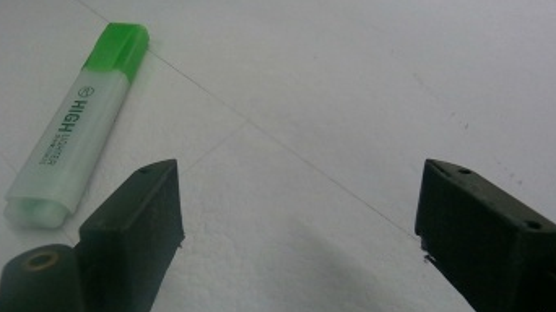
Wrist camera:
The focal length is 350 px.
| the highlighter width (real) (centimeters) | 2.4 |
| the highlighter observed depth (centimeters) | 14.9 |
